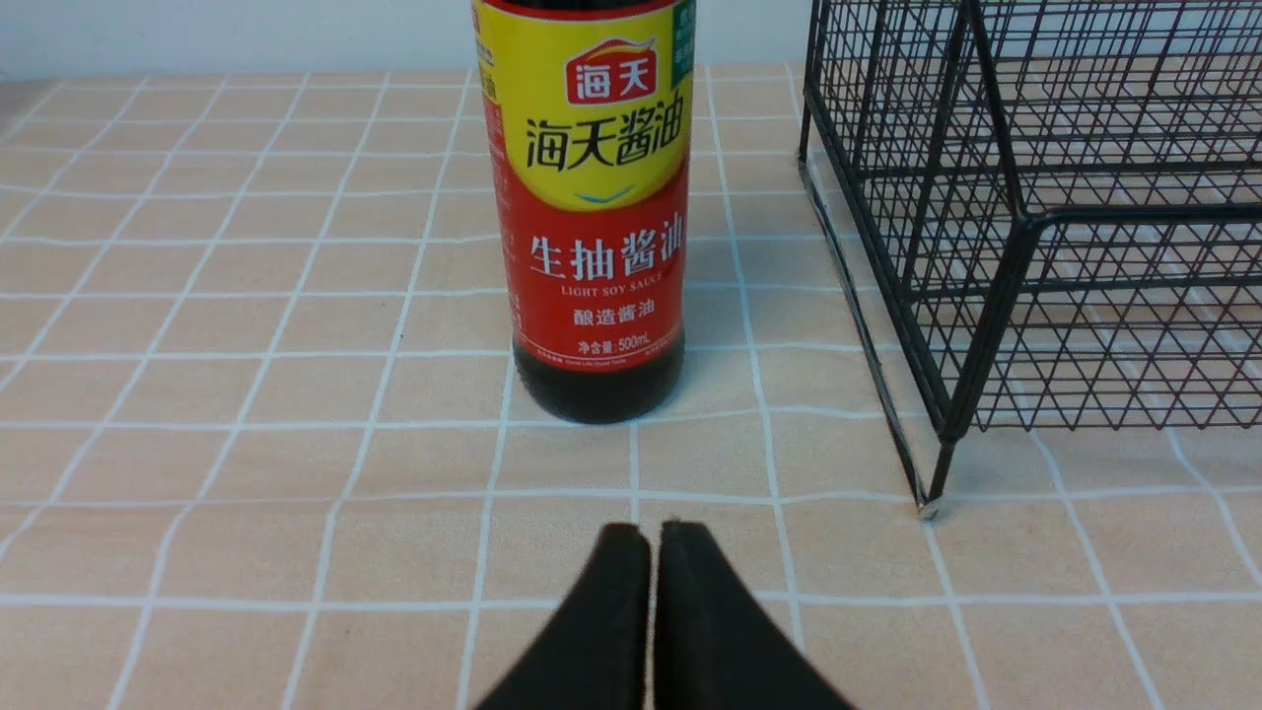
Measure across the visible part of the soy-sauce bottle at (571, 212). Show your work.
Actual size: about 5.9 cm
Opposite edges: (499, 212), (686, 212)
Size in pixels = 686 - 499 = 187 px
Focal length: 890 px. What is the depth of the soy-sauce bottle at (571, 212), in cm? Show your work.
Distance from the camera = focal length * actual size / size in pixels = 890 * 5.9 / 187 = 28.1 cm
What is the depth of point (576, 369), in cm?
30.5
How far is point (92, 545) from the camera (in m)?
0.282
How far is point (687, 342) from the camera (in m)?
0.360
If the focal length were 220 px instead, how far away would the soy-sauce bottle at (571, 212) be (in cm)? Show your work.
Distance from the camera = focal length * actual size / size in pixels = 220 * 5.9 / 187 = 6.9 cm
